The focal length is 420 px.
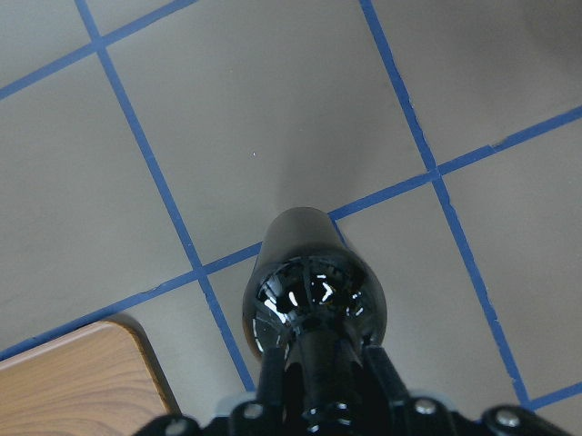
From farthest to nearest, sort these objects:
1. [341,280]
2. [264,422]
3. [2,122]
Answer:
[2,122]
[341,280]
[264,422]

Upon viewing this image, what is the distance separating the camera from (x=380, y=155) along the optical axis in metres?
0.390

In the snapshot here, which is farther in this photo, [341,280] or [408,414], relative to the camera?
[341,280]

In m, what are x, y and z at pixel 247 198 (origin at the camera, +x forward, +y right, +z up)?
(0.404, -0.047, 0.016)

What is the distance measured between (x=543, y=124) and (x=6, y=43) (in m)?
0.515

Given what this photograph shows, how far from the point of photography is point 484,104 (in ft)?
1.244

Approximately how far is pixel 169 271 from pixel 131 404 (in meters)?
0.146

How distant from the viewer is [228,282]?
413 millimetres

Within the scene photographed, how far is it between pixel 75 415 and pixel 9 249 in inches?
7.31

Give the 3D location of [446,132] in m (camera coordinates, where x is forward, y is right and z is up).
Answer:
(0.384, 0.137, 0.076)

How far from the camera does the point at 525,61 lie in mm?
373

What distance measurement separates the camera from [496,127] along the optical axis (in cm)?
38.0

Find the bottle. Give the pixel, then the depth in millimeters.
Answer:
[314,300], 184 millimeters

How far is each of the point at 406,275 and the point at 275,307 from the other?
236 mm

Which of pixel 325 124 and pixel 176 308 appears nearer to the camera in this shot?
pixel 325 124

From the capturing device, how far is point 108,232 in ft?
1.371

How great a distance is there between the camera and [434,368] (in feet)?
1.325

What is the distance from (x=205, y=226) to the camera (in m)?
0.410
